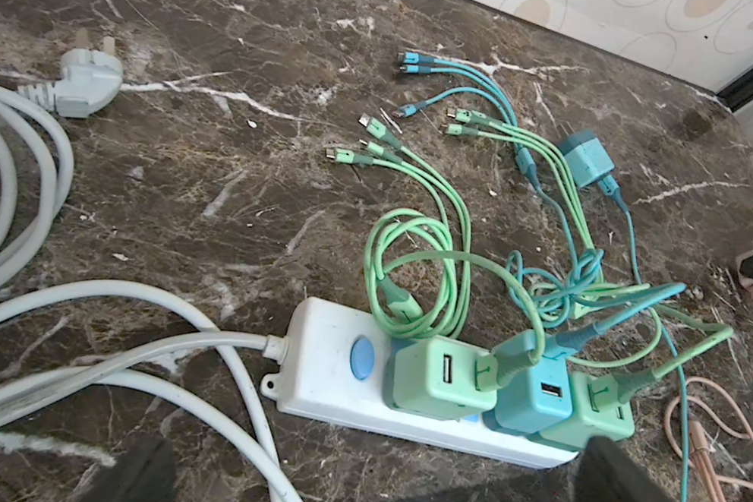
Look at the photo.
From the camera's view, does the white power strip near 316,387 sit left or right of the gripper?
Left
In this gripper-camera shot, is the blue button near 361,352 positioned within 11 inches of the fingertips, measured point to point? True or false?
True
